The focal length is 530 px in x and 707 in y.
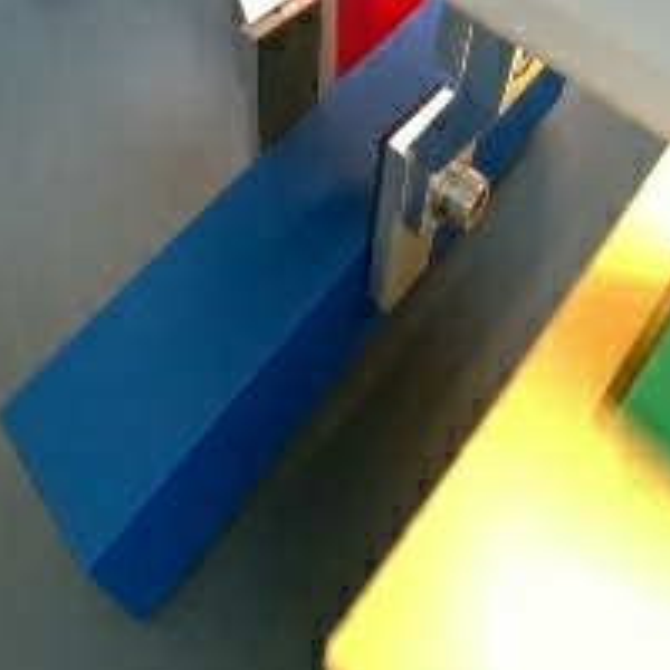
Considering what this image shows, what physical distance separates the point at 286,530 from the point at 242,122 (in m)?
0.130

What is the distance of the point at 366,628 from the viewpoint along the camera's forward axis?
0.082 metres

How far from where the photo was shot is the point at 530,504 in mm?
91

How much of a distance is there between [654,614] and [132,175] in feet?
0.624

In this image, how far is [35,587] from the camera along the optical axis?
13.5cm

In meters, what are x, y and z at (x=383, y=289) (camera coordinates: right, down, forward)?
(0.013, -0.009, 0.146)

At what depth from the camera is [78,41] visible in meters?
0.237

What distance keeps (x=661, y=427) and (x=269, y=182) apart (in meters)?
0.104

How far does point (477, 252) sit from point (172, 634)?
5.15 inches

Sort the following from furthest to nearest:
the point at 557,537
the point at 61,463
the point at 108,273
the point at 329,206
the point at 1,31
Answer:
the point at 1,31, the point at 108,273, the point at 329,206, the point at 61,463, the point at 557,537

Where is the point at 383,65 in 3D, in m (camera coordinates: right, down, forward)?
(0.016, -0.067, 0.174)

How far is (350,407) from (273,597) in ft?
0.153

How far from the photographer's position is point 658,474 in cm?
9.4

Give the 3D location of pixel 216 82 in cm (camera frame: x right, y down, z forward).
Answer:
(-5.2, -8.3, 22.4)

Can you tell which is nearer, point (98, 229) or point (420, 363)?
point (420, 363)

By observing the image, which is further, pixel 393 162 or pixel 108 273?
pixel 108 273

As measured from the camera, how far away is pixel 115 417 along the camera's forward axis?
11.8 centimetres

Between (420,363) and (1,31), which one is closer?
(420,363)

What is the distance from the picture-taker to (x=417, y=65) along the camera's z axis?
173 mm

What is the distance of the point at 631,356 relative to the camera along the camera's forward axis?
104 millimetres

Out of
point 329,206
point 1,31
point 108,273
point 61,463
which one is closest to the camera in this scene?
point 61,463

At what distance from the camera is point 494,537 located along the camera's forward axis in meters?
0.089

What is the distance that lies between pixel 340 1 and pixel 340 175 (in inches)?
3.38
